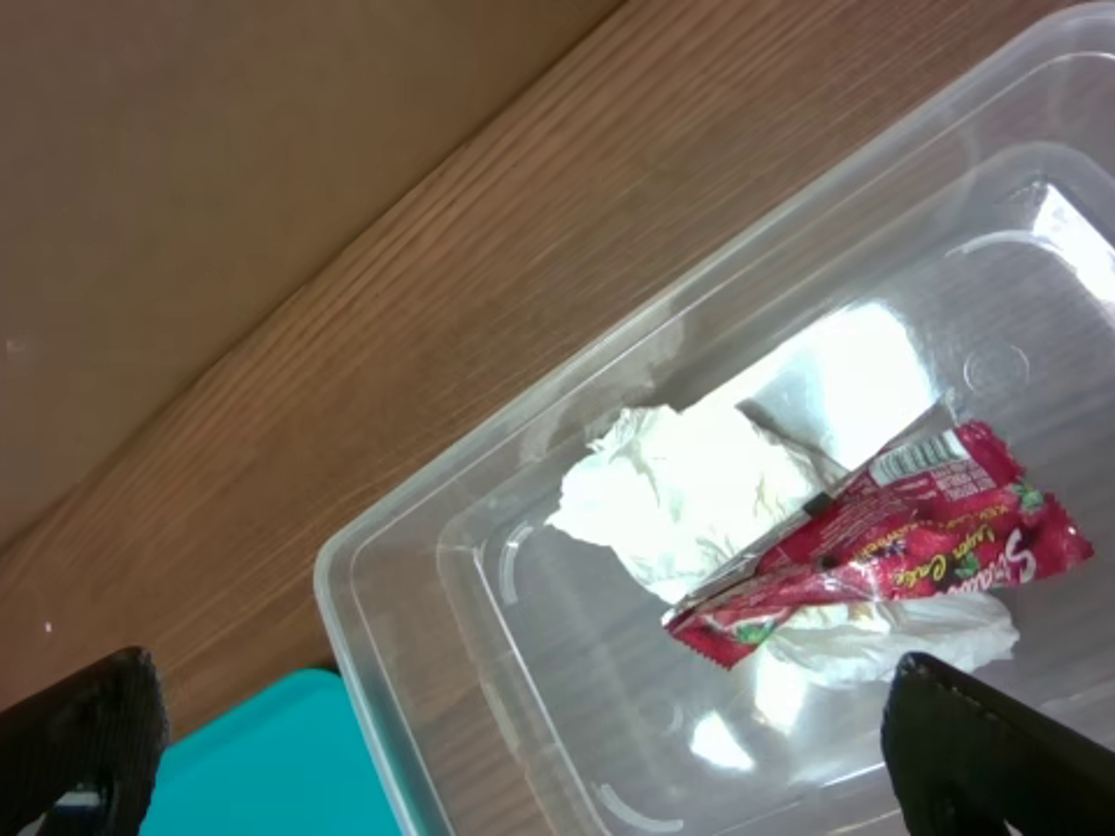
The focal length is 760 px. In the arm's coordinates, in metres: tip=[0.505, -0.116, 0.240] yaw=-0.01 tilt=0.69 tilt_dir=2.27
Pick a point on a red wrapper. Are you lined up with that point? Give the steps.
Red wrapper: at (937, 525)
Spot straight below the gripper: (779, 551)
Gap right in the image ≈ 0.049 m
Gap up in the image ≈ 0.009 m
Image right, in the arm's axes = (cos(yaw), sin(yaw)) = (cos(-0.01), sin(-0.01)) = (1.000, -0.010)
Image up, in the arm's axes = (-sin(yaw), cos(yaw)) = (0.010, 1.000)
Move = gap right × image right + gap up × image up = 0.049 × (1.000, -0.010) + 0.009 × (0.010, 1.000) = (0.049, 0.009) m
Target = tip + move = (0.505, -0.116) + (0.049, 0.009) = (0.554, -0.107) m
Length of the move = √(0.049² + 0.009²) = 0.050 m
Lined up (within 0.02 m)? 0.050 ≥ 0.02, so no
